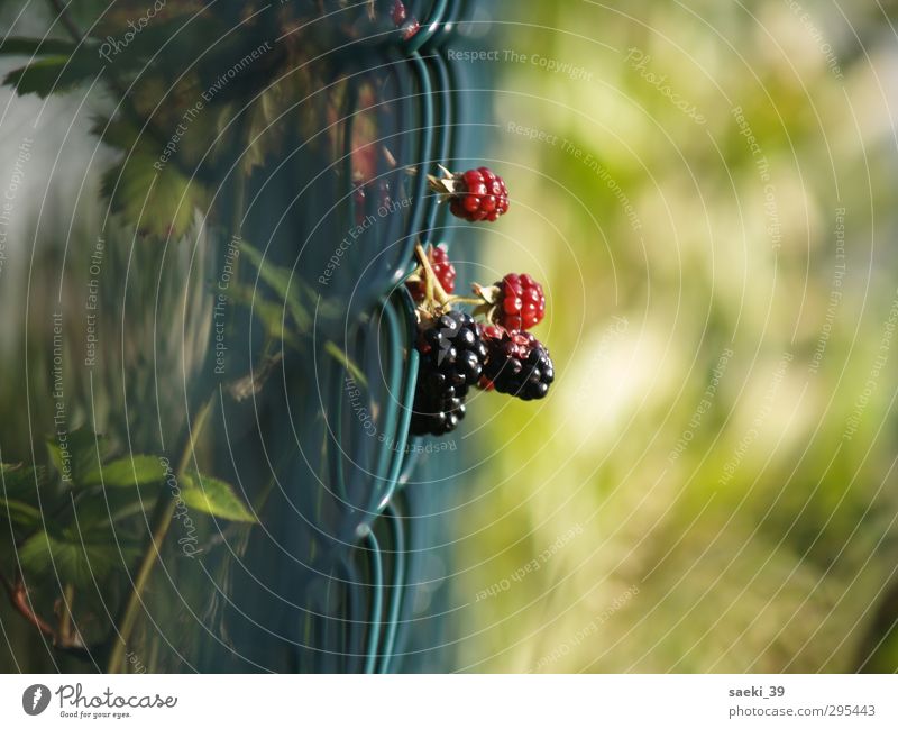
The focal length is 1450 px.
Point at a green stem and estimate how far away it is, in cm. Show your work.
Location: (154, 545)
Opposite edges: (109, 671), (212, 397)
Apparent size = √((212 − 109)² + (671 − 397)²) = 293 px
True size ≈ 6.8 cm
Distance = focal length × true size ÷ apparent size = 1450 × 6.8 ÷ 293 = 33.7 cm
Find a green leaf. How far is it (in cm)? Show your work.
Location: (74, 556)
Opposite edges: (18, 556), (134, 556)
Apparent size = 134 − 18 = 116 px
True size ≈ 2.6 cm
Distance = focal length × true size ÷ apparent size = 1450 × 2.6 ÷ 116 = 32.5 cm
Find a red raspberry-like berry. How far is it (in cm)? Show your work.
Location: (479, 196)
Opposite edges: (450, 198), (507, 194)
Apparent size = √((507 − 450)² + (198 − 194)²) = 57 px
True size ≈ 1.3 cm
Distance = focal length × true size ÷ apparent size = 1450 × 1.3 ÷ 57 = 33.1 cm
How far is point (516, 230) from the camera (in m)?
0.349
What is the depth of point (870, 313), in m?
0.371
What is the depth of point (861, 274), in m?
0.369
